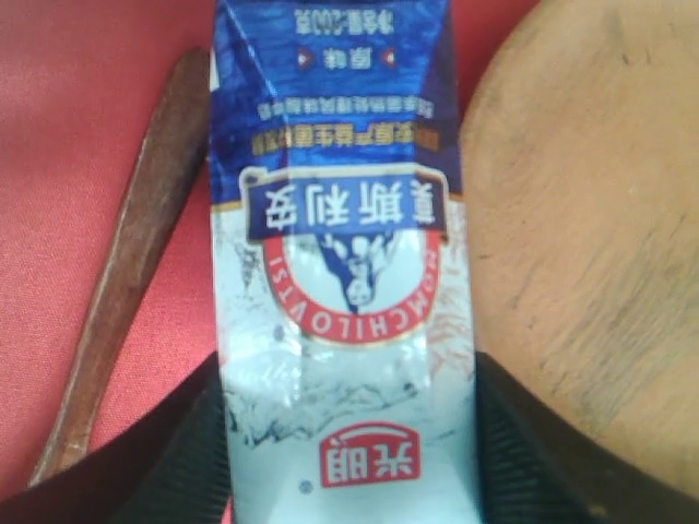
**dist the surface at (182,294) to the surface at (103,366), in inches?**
Approximately 0.9 in.

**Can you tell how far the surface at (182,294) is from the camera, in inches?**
Approximately 5.2 in.

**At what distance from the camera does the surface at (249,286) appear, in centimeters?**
Approximately 9.6 cm.

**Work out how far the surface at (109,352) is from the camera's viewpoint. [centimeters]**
Approximately 12.3 cm.

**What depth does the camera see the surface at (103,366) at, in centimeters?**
Approximately 12.3 cm.

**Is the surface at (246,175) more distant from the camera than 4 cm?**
Yes.

